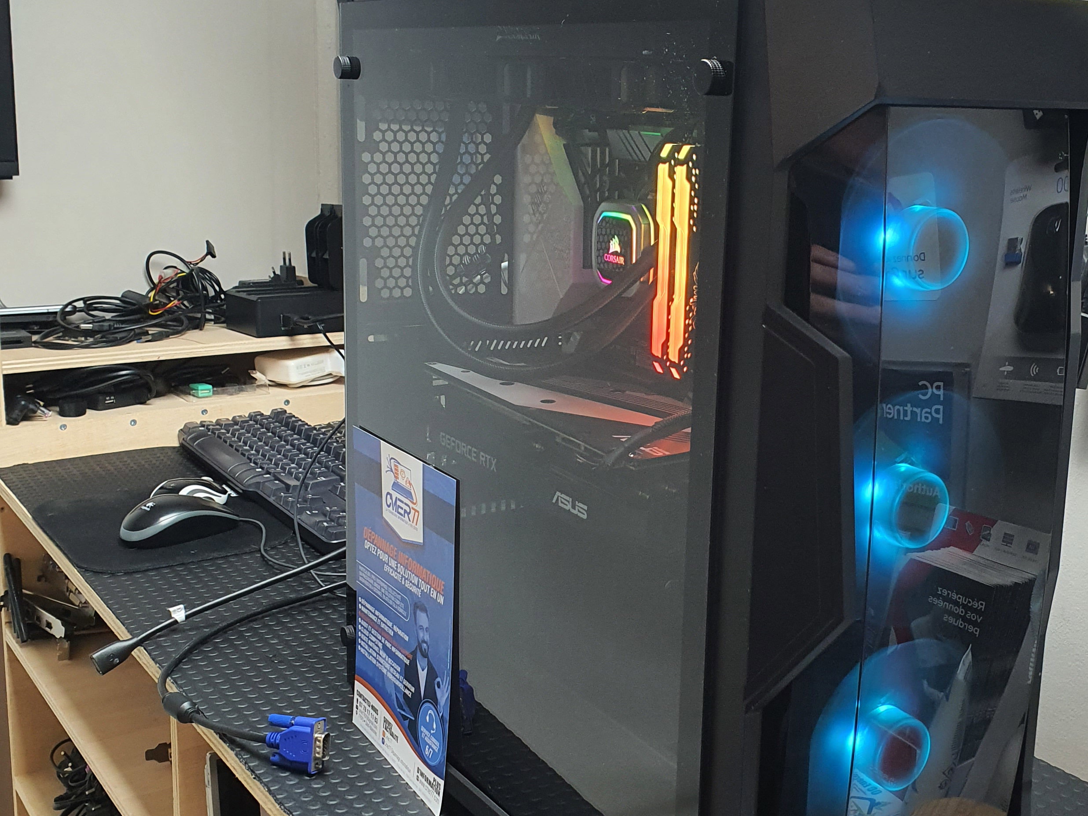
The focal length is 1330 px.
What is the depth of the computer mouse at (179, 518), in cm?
129.6
